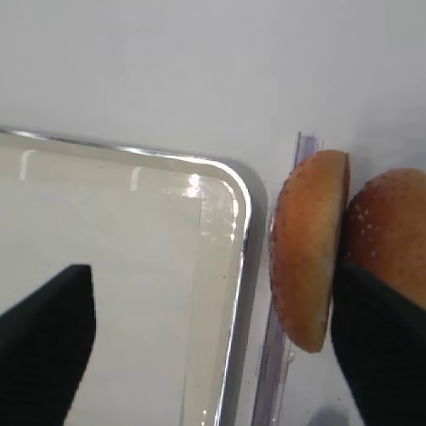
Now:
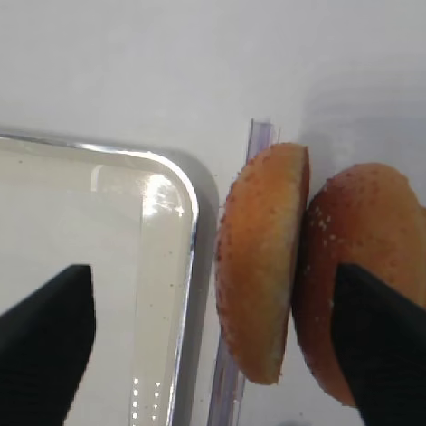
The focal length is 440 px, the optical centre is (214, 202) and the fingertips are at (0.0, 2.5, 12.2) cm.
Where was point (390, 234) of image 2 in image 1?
[417, 222]
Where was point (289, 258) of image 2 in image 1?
[334, 237]
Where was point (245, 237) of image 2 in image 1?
[297, 220]
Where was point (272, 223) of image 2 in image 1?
[320, 208]
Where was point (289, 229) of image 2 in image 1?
[334, 213]
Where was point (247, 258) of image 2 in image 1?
[299, 237]
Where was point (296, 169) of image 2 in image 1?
[339, 168]
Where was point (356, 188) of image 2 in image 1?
[390, 187]
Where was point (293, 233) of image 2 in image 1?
[337, 217]
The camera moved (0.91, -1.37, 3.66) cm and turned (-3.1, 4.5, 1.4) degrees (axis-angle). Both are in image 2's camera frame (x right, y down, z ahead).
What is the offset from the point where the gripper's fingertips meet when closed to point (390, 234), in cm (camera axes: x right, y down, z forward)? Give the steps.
In image 1: (417, 222)
Lens distortion: small
With the camera's turn undone = (417, 222) rotated by (3.1, -4.5, -1.4) degrees = (376, 194)
Parallax in y = 194 − 234 = -40 px
Pixels from centre = 194 − 202 = -8 px
Depth = (focal length × move down − pixels from centre × move ahead) ÷ parallax = (440 × (-1.37) − (-8) × 3.66) ÷ (-40) = (-602.8 − (-29.28)) ÷ (-40) = -573.52 ÷ (-40) = 14.3 cm
Right of the camera = (x − centre x) × depth ÷ focal length = (390 − 214) × 14.3 ÷ 440 = 5.7 cm
Down from the camera = (y − centre y) × depth ÷ focal length = (234 − 202) × 14.3 ÷ 440 = 1.0 cm
Offset = (right, down, depth) − fingertips = (5.7, 1.0, 14.3) − (0.0, 2.5, 12.2) = (5.7, -1.5, 2.1) cm
Between the fingers? no
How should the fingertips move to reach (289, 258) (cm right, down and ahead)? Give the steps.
In image 1: (334, 237)
Lens distortion: small
With the camera's turn undone = (334, 237) rotated by (3.1, -4.5, -1.4) degrees = (298, 210)
Parallax in y = 210 − 258 = -48 px
Pixels from centre = 210 − 202 = 8 px
Depth = (focal length × move down − pixels from centre × move ahead) ÷ parallax = (440 × (-1.37) − 8 × 3.66) ÷ (-48) = (-602.8 − 29.28) ÷ (-48) = -632.08 ÷ (-48) = 13.2 cm
Right of the camera = (x − centre x) × depth ÷ focal length = (289 − 214) × 13.2 ÷ 440 = 2.2 cm
Down from the camera = (y − centre y) × depth ÷ focal length = (258 − 202) × 13.2 ÷ 440 = 1.7 cm
Offset = (right, down, depth) − fingertips = (2.2, 1.7, 13.2) − (0.0, 2.5, 12.2) = (2.2, -0.8, 1.0) cm
Between the fingers? maybe
